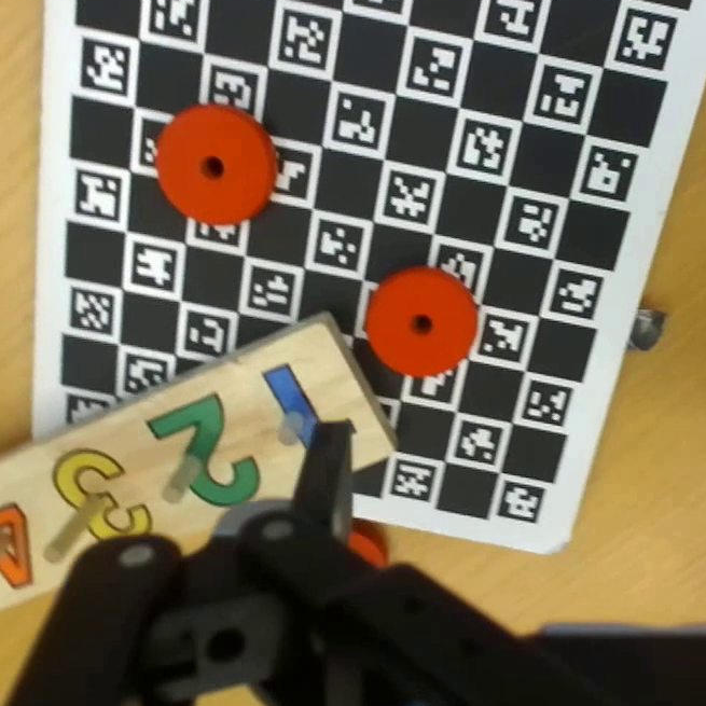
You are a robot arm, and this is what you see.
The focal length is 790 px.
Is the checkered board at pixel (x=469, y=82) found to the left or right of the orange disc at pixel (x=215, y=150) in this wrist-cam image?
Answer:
right
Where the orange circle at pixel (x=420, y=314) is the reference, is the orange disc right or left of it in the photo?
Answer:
left
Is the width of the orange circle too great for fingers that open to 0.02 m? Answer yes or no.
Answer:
yes
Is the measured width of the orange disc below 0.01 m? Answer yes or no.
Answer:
no
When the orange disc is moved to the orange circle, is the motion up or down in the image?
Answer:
down
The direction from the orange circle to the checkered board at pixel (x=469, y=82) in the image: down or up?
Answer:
up
